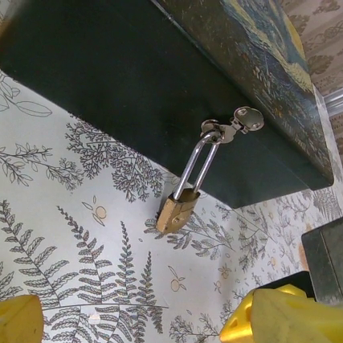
[request] Where does the clasp near (235, 124) sit laterally compared with the fingertips?
(1) left by 5.2 cm (2) right by 5.2 cm
[reply] (2) right by 5.2 cm
[request] Project the fingertip-to-clasp near (235, 124) vector onto the approach axis: how long is it?
(1) 10.9 cm (2) 43.8 cm (3) 21.9 cm (4) 87.6 cm
[reply] (1) 10.9 cm
[request] Up or down, and how much, to bring the fingers in line with the clasp near (235, 124) in the wrist camera picture?
(1) up by 2.9 cm (2) down by 2.9 cm
[reply] (1) up by 2.9 cm
